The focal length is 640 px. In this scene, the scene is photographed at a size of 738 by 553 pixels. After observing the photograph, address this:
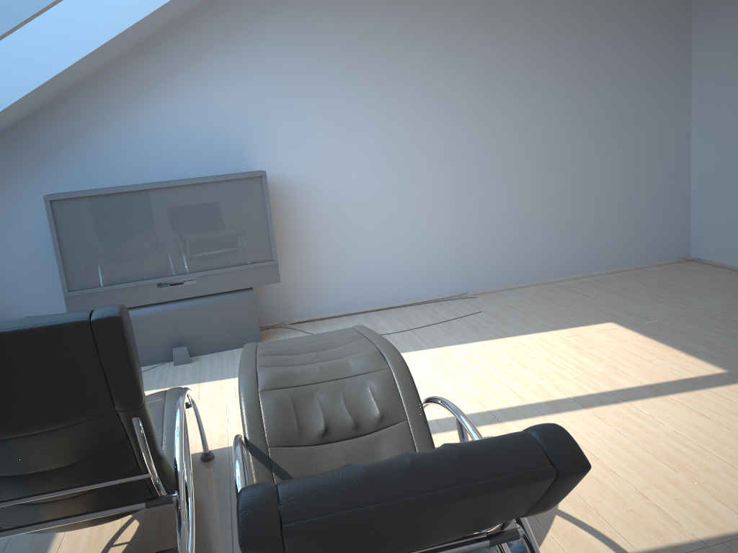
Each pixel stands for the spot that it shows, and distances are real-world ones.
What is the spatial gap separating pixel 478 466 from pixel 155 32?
196 inches

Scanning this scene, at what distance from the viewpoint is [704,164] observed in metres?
6.47

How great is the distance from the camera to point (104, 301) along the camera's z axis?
505 centimetres

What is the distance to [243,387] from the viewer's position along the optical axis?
2.60 meters

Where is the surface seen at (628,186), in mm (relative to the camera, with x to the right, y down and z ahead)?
(2647, -917, 6529)

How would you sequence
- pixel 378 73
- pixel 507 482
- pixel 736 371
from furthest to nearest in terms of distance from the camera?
pixel 378 73
pixel 736 371
pixel 507 482

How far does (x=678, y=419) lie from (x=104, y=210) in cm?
421

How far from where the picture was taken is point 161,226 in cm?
510

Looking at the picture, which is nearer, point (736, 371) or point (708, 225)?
point (736, 371)

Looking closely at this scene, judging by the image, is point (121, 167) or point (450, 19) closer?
point (121, 167)

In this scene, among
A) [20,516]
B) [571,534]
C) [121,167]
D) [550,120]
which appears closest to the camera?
[20,516]

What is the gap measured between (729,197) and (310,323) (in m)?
4.23

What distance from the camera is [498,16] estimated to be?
590cm

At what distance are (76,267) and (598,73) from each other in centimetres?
505

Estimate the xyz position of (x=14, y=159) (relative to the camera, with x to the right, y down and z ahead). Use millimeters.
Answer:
(-2881, -953, 5199)

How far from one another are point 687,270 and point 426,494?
6058 mm

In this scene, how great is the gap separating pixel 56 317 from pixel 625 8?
6.18m

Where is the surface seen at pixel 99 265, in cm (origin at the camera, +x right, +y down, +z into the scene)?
(-211, -9, 501)

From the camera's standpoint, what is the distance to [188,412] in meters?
4.16

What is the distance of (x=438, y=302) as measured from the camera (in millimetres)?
6231

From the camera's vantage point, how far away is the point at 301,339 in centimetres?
318

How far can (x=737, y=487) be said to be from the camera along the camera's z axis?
2756mm

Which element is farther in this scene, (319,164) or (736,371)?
(319,164)
